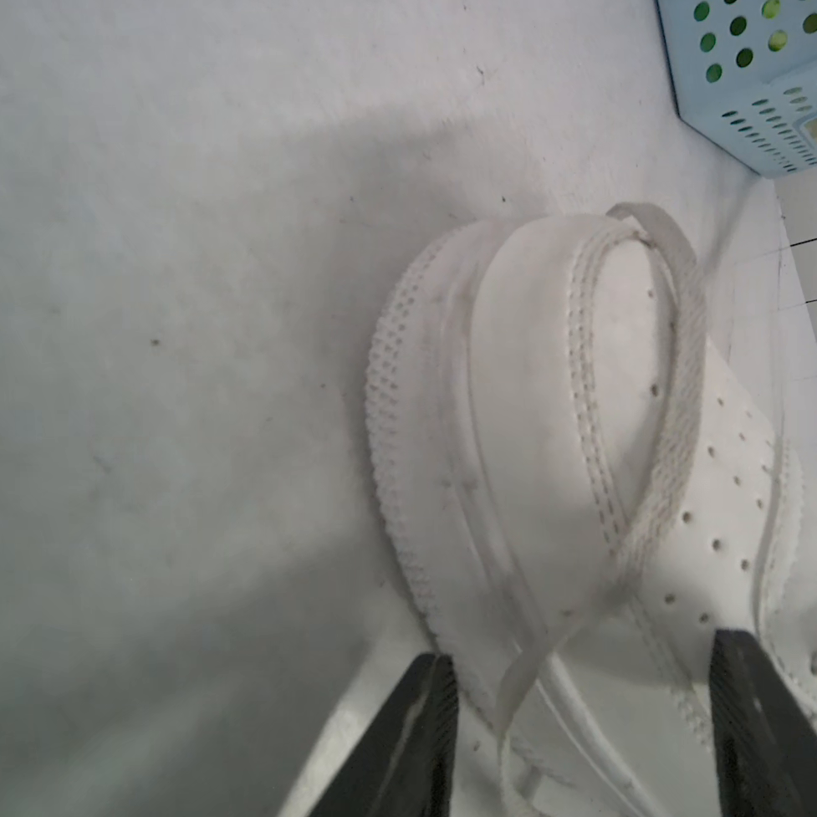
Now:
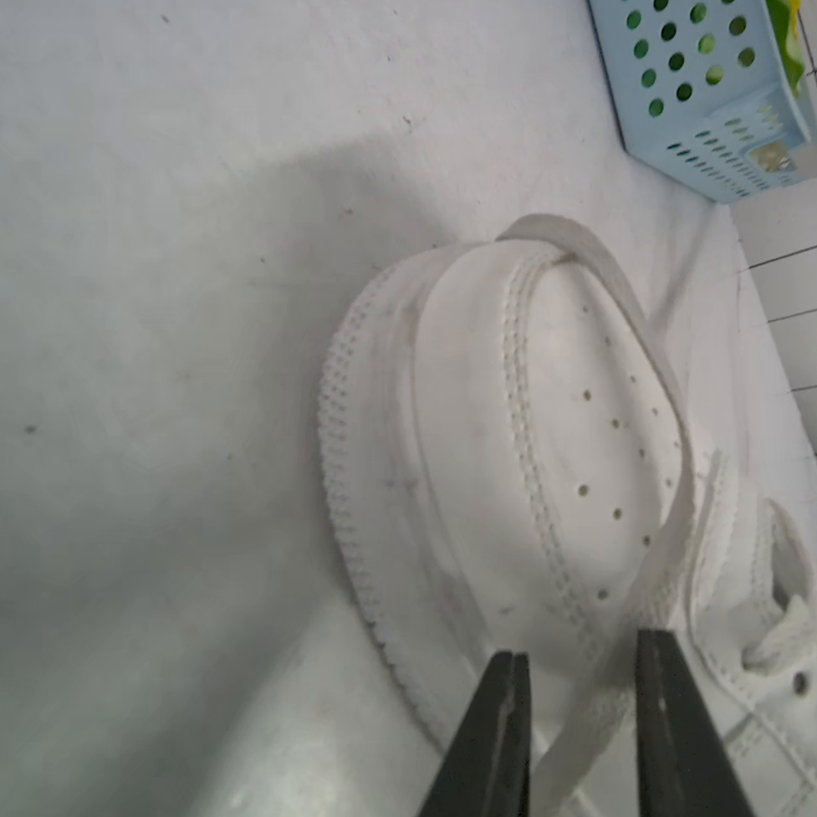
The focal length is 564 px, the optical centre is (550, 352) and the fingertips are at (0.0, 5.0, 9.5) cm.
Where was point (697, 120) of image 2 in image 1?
[756, 88]
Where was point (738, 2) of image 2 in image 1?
out of view
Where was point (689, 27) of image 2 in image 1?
out of view
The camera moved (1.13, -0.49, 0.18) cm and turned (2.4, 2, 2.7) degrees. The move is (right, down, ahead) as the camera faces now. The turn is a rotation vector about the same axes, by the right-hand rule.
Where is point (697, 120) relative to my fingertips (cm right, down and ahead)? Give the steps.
Match in image 1: (756, 88)
Lens distortion: small
Corrected for the turn = (756, 88) rotated by (-2.4, -2, -2.7) degrees = (719, 110)
Shift in x = 719 - 697 = 22 px
Pixels from centre = 719 - 550 = 169 px
Depth = (focal length · move right - pixels from centre · move ahead) / shift = (564 · 1.13 - 169 · 0.18) / 22 = (637.32 - 30.42) / 22 = 606.9 / 22 = 27.6 cm
Right of the camera ≈ 7.2 cm
Down from the camera ≈ -10.6 cm
From the fingertips = (right, down, depth) - fingertips = (7.2, -10.6, 27.6) - (0.0, 5.0, 9.5) = (7.2, -15.6, 18.1) cm
Would closing now pinch that exact spot? no
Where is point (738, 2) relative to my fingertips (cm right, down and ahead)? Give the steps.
Match in image 1: out of view, so can't triangulate
Depth ≈ 25.3 cm
Right of the camera ≈ 8.4 cm
Down from the camera ≈ -14.8 cm
From the fingertips = (right, down, depth) - fingertips = (8.4, -14.8, 25.3) - (0.0, 5.0, 9.5) = (8.4, -19.8, 15.8) cm
Would closing now pinch that exact spot? no
